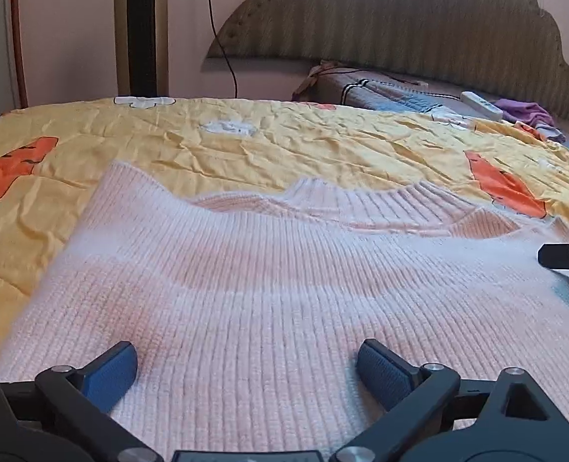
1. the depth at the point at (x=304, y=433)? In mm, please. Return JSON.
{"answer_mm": 108}
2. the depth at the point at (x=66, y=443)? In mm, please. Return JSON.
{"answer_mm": 53}
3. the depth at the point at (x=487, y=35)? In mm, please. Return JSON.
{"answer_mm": 1350}
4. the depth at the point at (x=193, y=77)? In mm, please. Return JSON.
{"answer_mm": 1262}
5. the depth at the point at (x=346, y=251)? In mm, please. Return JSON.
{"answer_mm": 221}
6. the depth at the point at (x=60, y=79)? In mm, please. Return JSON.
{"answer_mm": 1147}
